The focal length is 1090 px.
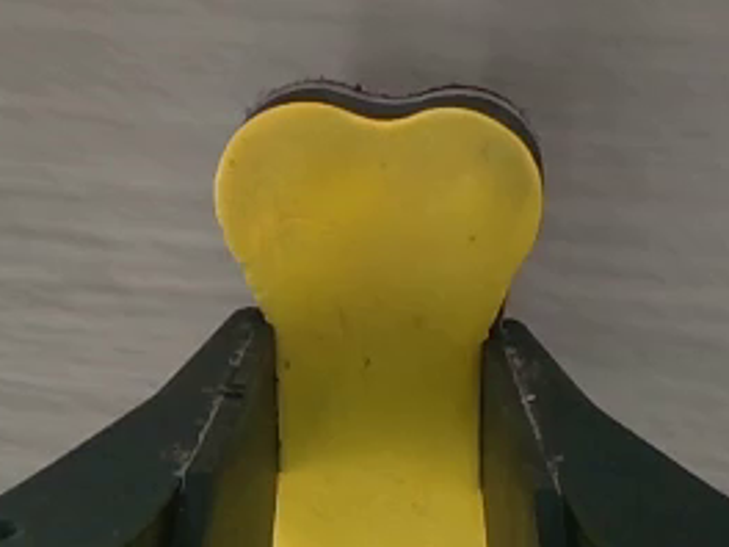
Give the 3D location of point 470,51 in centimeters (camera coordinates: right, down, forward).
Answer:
(1.9, -3.9, 18.7)

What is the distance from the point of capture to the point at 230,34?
195 mm

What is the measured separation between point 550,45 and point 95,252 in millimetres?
95

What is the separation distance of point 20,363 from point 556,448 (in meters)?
0.149

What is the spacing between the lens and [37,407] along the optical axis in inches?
8.67

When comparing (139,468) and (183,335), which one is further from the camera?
(183,335)

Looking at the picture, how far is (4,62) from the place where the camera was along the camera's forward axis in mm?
205

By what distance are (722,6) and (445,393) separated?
0.291 feet

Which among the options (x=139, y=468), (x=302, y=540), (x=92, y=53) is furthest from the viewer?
(x=92, y=53)

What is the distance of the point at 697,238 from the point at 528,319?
0.033m

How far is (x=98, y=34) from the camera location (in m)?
0.200

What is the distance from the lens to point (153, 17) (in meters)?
0.197

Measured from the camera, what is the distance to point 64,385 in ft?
0.715

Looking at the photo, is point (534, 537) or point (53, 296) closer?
point (534, 537)

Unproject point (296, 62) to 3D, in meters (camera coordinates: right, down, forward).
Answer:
(-0.012, -0.038, 0.194)

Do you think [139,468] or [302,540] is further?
[302,540]

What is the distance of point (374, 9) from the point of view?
18.9 centimetres

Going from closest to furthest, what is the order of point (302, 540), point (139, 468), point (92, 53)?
point (139, 468), point (302, 540), point (92, 53)

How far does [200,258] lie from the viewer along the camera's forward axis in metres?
0.206

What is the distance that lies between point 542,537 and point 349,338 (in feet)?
0.150

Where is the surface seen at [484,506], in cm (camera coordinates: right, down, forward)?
(1.5, 2.9, 13.8)

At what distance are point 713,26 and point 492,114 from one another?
0.237 ft

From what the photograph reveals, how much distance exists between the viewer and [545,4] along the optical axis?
183mm
